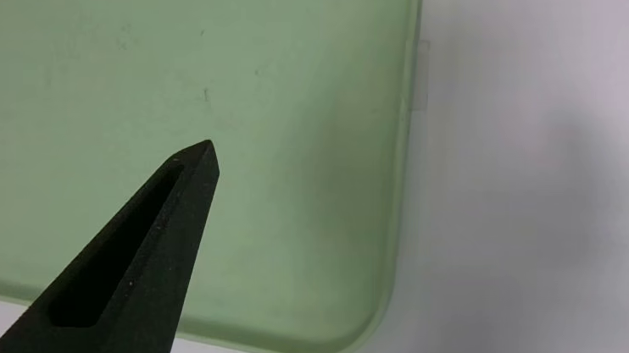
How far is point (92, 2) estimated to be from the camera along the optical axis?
0.325 m

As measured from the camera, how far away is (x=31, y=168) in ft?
1.074

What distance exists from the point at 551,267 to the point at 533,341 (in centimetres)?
2.9

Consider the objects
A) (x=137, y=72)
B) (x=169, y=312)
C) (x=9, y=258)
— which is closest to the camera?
(x=169, y=312)

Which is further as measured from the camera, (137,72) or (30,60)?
(30,60)

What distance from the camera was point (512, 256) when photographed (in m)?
0.206

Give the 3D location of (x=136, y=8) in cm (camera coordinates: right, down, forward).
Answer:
(-9.4, -9.0, 30.9)

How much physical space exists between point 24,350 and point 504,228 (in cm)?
17.6

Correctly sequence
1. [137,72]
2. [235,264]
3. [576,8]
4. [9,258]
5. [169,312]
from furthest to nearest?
1. [9,258]
2. [137,72]
3. [235,264]
4. [576,8]
5. [169,312]

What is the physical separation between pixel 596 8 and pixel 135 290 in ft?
0.661

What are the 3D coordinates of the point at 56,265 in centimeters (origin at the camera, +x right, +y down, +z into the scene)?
(-13.6, 4.8, 30.9)

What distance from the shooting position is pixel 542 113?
209mm

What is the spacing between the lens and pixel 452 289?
0.214 metres

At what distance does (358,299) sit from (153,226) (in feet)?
0.491

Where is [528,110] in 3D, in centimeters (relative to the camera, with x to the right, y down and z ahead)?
(8.5, -2.6, 21.1)

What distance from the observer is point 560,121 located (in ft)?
0.672

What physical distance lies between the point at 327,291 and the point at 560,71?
13.2cm

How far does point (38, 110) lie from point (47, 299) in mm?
283

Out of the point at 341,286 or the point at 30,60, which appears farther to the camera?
the point at 30,60

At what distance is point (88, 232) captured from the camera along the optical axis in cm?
30.3

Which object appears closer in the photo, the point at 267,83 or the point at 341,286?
the point at 341,286

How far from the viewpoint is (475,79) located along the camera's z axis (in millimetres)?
223

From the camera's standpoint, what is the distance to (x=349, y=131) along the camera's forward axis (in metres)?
0.242
